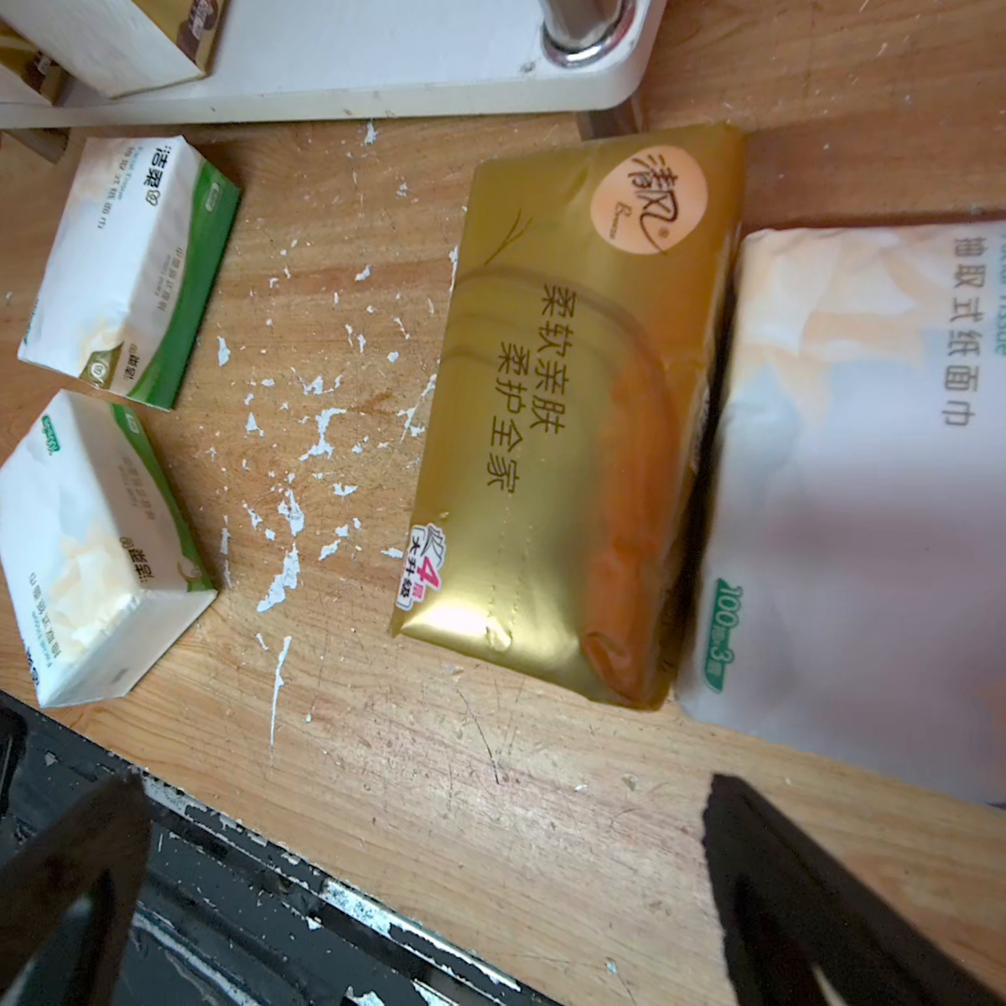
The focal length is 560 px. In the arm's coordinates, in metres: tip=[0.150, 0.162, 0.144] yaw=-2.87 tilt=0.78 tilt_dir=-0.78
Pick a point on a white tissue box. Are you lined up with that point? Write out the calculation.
White tissue box: pixel (106, 574)
Going straight down, the gripper lands at: (594, 700)
Offset right in the image ≈ -0.219 m
Offset up in the image ≈ 0.045 m
Image right, in the arm's axes = (cos(yaw), sin(yaw)) = (cos(-2.87), sin(-2.87)) = (-0.963, -0.268)
Image up, in the arm's axes = (-sin(yaw), cos(yaw)) = (0.268, -0.963)
Move = offset right · image right + offset up · image up = -0.219 · (-0.963, -0.268) + 0.045 · (0.268, -0.963) = (0.223, 0.015) m
Goal = tip + move = (0.150, 0.162) + (0.223, 0.015) = (0.373, 0.177) m
Distance to move = √(0.223² + 0.015²) = 0.224 m
Lined up (within 0.02 m)? 0.224 ≥ 0.02, so no
